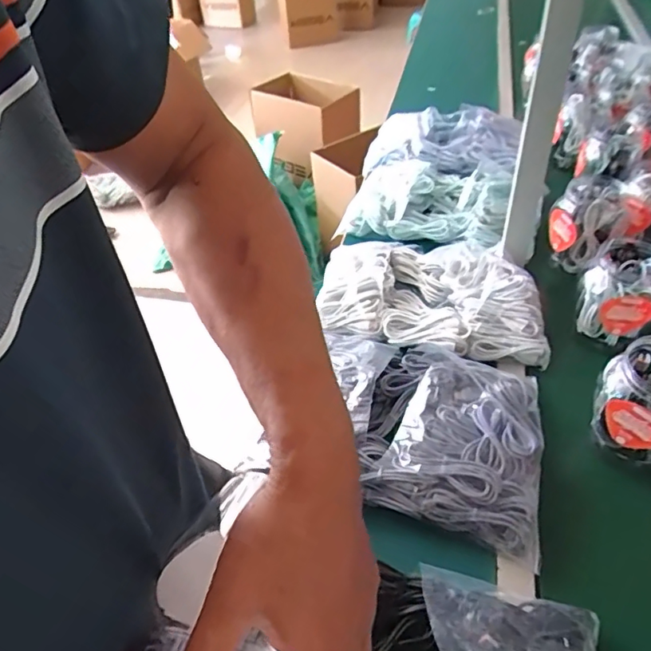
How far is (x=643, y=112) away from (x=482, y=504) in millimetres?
904

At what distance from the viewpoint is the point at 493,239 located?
92.0cm

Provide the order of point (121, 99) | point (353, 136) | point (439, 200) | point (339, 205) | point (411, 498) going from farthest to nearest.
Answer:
point (353, 136) > point (339, 205) > point (439, 200) > point (411, 498) > point (121, 99)

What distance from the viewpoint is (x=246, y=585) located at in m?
0.263

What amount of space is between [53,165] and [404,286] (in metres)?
0.743

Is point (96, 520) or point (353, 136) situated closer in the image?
point (96, 520)

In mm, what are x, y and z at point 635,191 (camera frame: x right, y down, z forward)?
(515, -222, 876)

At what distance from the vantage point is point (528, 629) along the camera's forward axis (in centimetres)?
48.8

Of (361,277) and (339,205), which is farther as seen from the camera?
(339,205)

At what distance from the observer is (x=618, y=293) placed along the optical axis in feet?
2.343

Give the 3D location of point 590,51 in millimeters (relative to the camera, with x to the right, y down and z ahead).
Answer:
(644, -665, 1280)

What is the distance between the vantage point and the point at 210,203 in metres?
0.332

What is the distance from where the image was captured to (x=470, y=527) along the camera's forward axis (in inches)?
23.13

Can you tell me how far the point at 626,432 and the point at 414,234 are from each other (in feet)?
1.704

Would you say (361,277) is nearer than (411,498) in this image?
No

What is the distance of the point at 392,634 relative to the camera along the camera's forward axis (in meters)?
0.504

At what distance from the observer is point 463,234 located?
0.941 meters

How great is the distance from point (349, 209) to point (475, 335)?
17.42 inches

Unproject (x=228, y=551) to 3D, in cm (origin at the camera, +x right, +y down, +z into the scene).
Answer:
(-5.1, 11.9, 27.7)

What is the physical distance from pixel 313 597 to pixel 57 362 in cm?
16.8

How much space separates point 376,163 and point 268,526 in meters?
1.041

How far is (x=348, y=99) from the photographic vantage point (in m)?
2.150

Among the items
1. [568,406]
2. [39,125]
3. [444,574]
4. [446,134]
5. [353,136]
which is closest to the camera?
[39,125]
